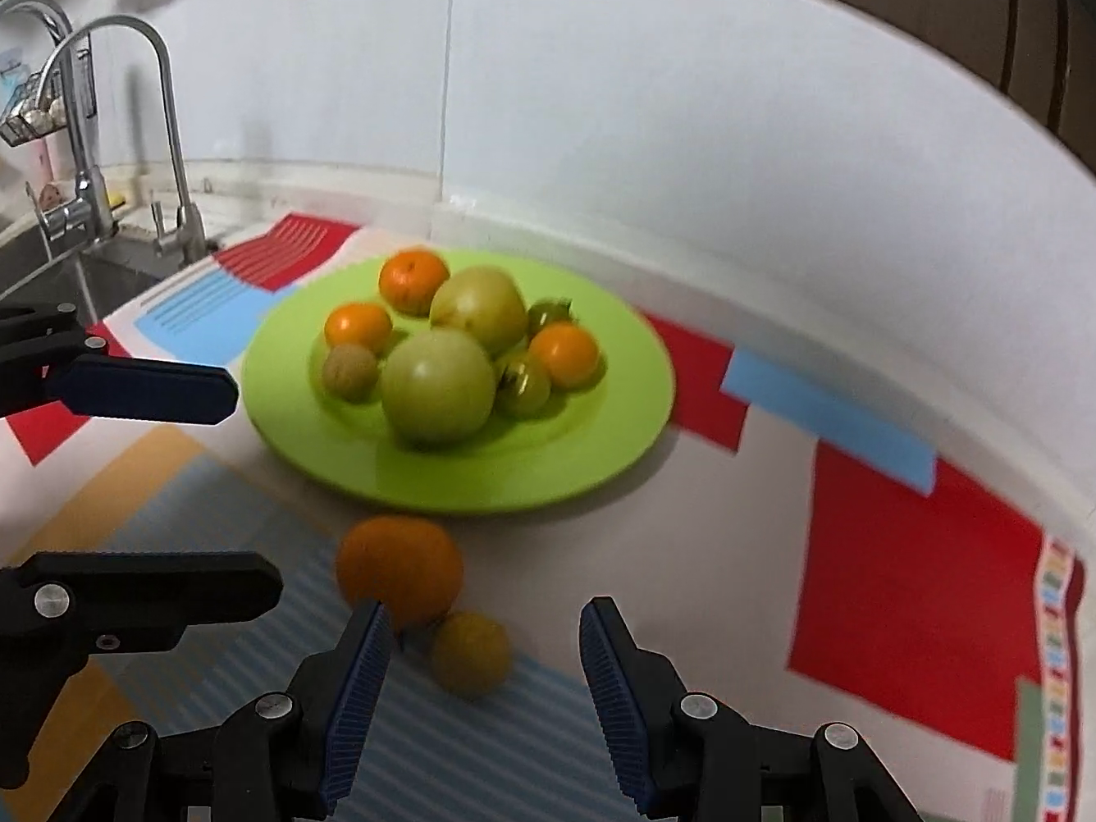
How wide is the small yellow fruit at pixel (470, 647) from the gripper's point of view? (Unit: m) Roughly 0.024 meters.
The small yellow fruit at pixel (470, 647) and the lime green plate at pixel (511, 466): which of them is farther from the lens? The lime green plate.
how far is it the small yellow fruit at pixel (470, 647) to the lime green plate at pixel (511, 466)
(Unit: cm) Roughly 8.3 centimeters.
